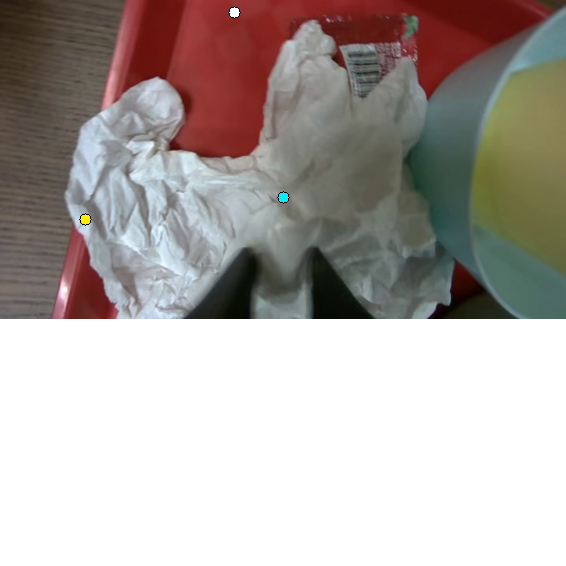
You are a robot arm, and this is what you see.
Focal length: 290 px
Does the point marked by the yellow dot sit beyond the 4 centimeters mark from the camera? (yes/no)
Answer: yes
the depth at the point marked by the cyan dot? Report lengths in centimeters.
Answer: 10 centimeters
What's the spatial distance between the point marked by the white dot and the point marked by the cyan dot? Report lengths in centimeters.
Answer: 7 centimeters
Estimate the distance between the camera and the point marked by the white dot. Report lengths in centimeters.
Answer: 11 centimeters
